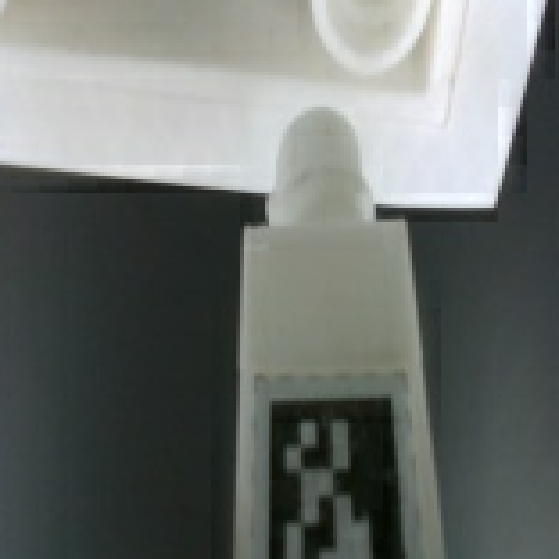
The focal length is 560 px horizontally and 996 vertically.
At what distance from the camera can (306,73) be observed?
16.6 cm

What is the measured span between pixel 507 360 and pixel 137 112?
17.6cm

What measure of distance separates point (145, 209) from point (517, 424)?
18.5 centimetres

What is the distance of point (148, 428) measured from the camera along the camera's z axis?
0.29 m

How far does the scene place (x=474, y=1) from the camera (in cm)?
15.3

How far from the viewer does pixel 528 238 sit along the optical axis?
225 millimetres

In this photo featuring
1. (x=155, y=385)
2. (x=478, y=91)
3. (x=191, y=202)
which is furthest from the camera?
(x=155, y=385)

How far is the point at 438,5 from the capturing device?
156 millimetres

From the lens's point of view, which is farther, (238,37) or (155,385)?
(155,385)

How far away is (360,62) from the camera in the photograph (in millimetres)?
158

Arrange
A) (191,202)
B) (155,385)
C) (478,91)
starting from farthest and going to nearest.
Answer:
(155,385) → (191,202) → (478,91)

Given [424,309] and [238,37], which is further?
[424,309]

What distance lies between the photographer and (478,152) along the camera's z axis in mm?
175

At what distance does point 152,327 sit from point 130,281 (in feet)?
0.06

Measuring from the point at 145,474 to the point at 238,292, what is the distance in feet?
0.34

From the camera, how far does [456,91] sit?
0.17m

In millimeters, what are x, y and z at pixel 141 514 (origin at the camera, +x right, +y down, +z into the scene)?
(-80, 77, 331)

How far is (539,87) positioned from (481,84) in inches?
1.72

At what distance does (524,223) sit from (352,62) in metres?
0.10

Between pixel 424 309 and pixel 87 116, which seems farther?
pixel 424 309

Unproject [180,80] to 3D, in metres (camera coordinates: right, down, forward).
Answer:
(-0.028, -0.032, 0.166)

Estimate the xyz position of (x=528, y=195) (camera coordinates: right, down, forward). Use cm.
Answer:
(9.6, -1.8, 21.5)

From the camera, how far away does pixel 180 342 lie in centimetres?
26.4
